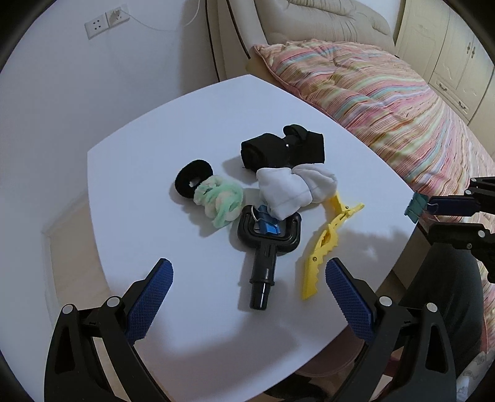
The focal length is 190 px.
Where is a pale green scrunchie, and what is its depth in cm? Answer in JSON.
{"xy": [220, 197], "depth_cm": 14.6}
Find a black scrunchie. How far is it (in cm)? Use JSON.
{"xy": [198, 170], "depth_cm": 16.8}
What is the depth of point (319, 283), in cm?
13.9
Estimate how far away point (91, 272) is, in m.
0.59
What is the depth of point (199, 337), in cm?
11.8
